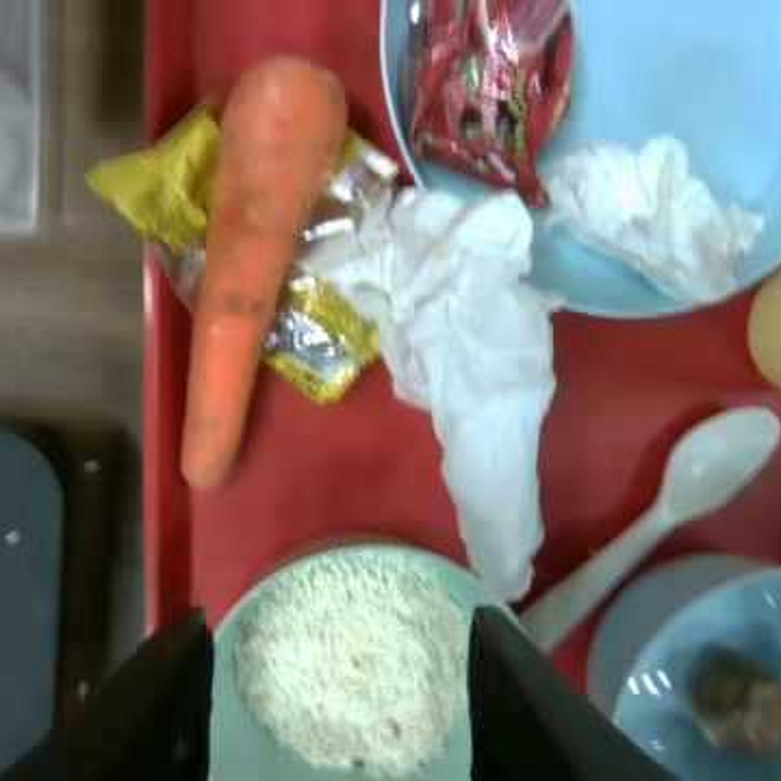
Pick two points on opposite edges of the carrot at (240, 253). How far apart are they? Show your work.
True size: about 12.9 cm
Edges: (182, 429), (305, 61)
Size in the image = sqrt((305 - 182)^2 + (429 - 61)^2) = 388 px
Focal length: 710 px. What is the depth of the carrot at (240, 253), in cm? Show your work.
Depth = focal length * true size / size in the image = 710 * 12.9 / 388 = 23.6 cm
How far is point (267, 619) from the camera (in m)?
0.270
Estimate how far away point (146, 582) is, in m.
0.257
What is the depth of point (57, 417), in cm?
26.2
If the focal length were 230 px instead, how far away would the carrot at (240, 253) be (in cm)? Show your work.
Depth = focal length * true size / size in the image = 230 * 12.9 / 388 = 7.6 cm
